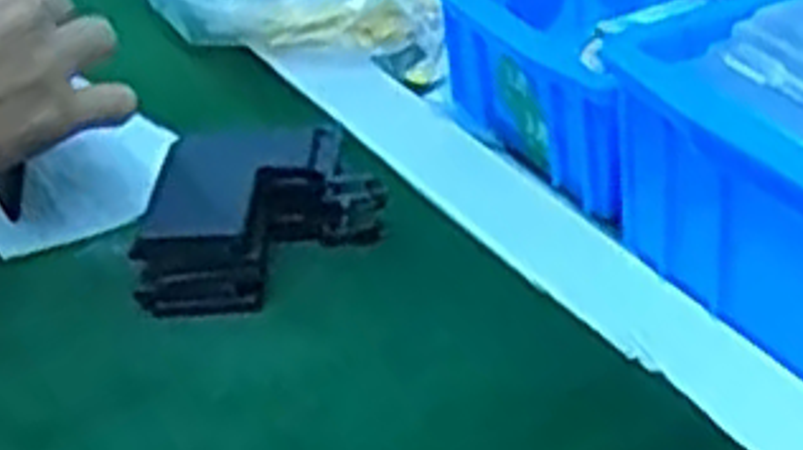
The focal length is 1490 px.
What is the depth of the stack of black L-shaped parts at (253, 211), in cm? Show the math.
Opposite edges: (136, 225), (383, 223)
Physical size ~ 8.9 cm
Apparent size = sqrt((383 - 136)**2 + (225 - 223)**2) = 247 px
Depth = focal length * physical size / apparent size = 1490 * 8.9 / 247 = 53.7 cm
